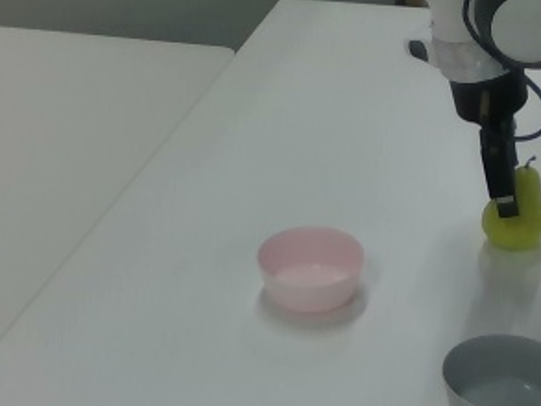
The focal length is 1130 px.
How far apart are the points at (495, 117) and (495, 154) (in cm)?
3.9
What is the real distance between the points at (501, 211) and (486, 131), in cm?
9.6
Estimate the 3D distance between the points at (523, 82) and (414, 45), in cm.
11.8
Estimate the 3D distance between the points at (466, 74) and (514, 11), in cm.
16.3
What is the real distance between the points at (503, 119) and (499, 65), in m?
0.065
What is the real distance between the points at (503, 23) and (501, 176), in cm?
22.4
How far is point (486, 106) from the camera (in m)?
1.144
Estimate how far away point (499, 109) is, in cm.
114.5
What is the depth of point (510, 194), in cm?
116.7
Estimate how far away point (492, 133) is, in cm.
116.4
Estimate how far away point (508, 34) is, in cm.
97.1
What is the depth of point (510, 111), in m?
1.149
